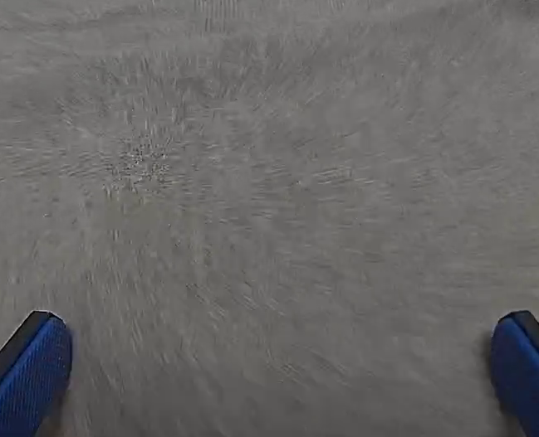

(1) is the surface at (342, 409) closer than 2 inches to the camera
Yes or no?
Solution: no
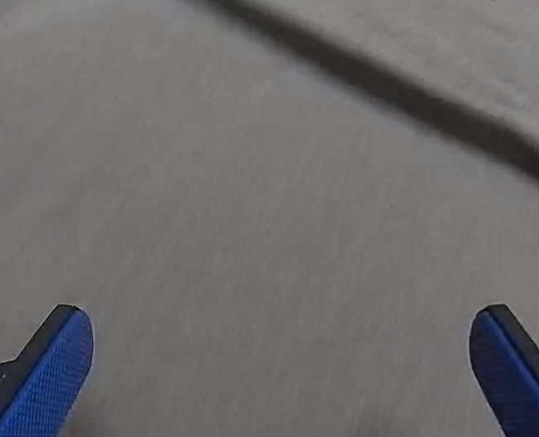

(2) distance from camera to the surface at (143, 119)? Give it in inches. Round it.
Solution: 10 inches from the camera.
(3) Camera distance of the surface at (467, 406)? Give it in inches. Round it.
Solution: Close to 7 inches.
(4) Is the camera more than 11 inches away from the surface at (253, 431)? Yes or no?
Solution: no
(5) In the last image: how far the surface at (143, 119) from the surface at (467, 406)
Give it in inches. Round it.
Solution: It comes to 8 inches.
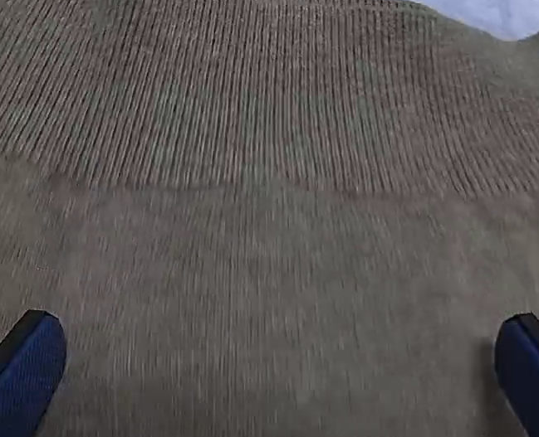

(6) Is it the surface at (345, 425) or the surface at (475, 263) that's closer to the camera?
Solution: It looks like the surface at (345, 425) is nearer.
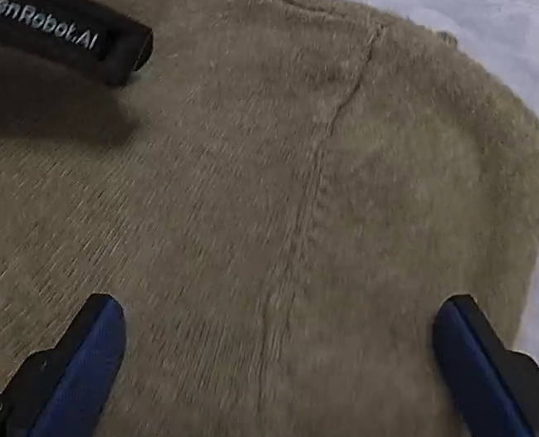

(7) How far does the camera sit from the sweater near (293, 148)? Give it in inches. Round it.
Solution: 6 inches, roughly.
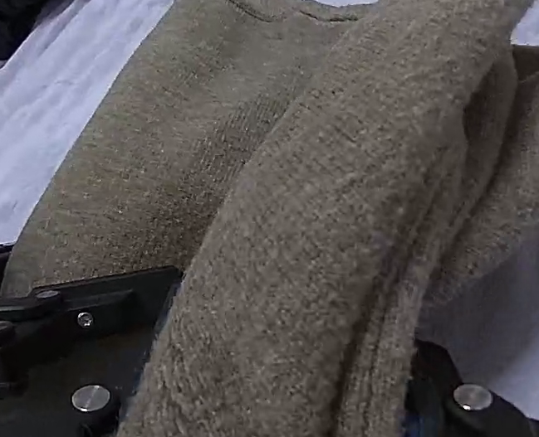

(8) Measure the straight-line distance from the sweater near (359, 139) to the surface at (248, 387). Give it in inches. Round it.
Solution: Approximately 2 inches.
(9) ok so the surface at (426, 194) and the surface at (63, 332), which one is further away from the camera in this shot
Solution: The surface at (63, 332).
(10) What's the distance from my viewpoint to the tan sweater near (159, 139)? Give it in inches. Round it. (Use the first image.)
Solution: Looks like 5 inches.
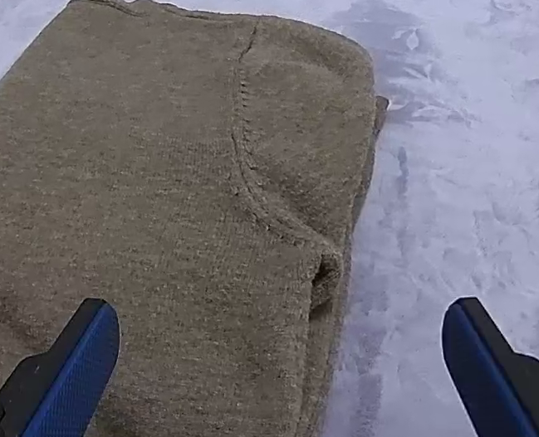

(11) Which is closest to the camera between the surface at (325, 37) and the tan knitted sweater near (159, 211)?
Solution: It's the tan knitted sweater near (159, 211).
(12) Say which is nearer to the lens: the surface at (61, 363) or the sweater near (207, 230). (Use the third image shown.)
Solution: The surface at (61, 363) is nearer the lens.
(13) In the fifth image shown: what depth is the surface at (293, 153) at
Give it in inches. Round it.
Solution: I'd estimate 4 inches.
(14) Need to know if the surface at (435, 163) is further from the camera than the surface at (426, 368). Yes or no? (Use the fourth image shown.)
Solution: yes
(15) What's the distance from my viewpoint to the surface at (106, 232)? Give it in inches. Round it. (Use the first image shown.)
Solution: Close to 5 inches.
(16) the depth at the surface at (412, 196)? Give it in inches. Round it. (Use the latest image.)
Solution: Around 10 inches.
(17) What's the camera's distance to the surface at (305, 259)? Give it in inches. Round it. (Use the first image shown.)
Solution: I'd say 5 inches.
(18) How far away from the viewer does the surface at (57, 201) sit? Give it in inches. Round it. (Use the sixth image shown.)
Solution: 8 inches from the camera.
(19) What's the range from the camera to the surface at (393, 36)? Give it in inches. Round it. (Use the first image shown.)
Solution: Roughly 6 inches.
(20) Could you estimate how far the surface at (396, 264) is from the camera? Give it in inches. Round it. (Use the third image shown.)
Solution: Its depth is about 5 inches.
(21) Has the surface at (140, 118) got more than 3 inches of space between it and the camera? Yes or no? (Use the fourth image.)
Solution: yes
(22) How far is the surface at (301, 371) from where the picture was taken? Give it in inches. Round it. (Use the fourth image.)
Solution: It's roughly 4 inches from the lens.
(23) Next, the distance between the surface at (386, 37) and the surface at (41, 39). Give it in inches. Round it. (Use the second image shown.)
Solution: Just about 8 inches.
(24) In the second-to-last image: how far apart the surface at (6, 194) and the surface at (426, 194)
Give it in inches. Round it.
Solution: The distance is about 16 inches.
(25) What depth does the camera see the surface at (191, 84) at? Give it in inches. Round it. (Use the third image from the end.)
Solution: It's about 6 inches away.
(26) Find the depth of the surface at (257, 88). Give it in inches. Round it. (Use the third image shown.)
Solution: Looks like 6 inches.
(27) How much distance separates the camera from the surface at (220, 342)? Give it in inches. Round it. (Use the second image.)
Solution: About 7 inches.
